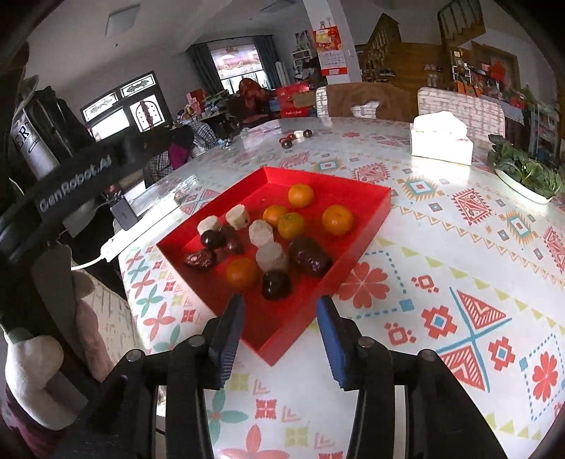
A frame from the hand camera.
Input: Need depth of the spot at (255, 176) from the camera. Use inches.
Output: 14.7in
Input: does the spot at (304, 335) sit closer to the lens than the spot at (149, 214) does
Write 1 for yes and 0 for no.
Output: 1
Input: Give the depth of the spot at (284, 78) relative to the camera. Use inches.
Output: 210.5in
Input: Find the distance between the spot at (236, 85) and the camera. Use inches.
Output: 189.2in
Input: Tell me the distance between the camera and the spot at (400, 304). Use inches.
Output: 6.6in
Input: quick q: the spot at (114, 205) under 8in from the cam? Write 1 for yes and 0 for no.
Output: 0
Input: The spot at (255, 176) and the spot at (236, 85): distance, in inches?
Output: 248.1in
